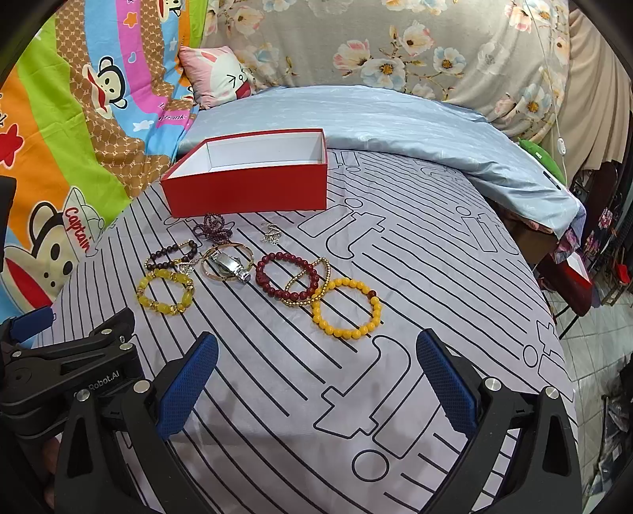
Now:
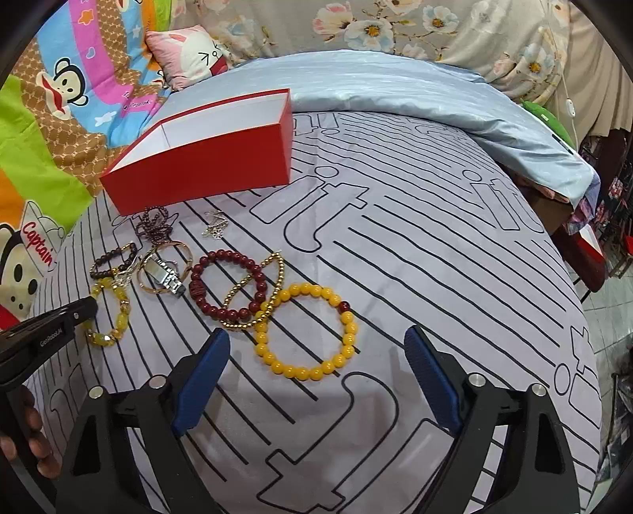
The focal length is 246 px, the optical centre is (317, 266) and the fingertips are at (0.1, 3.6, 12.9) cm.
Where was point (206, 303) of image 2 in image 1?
[271, 288]
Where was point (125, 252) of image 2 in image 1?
[184, 247]
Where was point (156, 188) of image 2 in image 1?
[215, 198]
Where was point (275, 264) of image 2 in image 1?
[322, 265]
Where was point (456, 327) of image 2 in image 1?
[448, 312]
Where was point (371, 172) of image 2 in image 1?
[387, 205]
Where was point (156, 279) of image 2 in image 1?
[226, 269]
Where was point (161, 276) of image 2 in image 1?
[232, 267]
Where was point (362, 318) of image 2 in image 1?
[384, 302]
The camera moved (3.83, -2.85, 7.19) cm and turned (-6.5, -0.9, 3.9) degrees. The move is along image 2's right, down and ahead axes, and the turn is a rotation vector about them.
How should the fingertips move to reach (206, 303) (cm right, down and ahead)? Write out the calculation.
Match in image 1: (271, 288)
Lens distortion: too large to triangulate
Depth ~ 15.5 cm
Right of the camera ~ -7.6 cm
Down from the camera ~ 2.6 cm
Offset = (right, down, depth) - fingertips = (-7.6, 2.6, 15.5) - (0.1, 3.6, 12.9) = (-7.7, -1.0, 2.6) cm
Between the fingers? no
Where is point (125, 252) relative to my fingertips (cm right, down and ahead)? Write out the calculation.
Match in image 1: (184, 247)
Lens distortion: too large to triangulate
Depth ~ 20.0 cm
Right of the camera ~ -20.2 cm
Down from the camera ~ -1.5 cm
Offset = (right, down, depth) - fingertips = (-20.2, -1.5, 20.0) - (0.1, 3.6, 12.9) = (-20.3, -5.1, 7.1) cm
Between the fingers? no
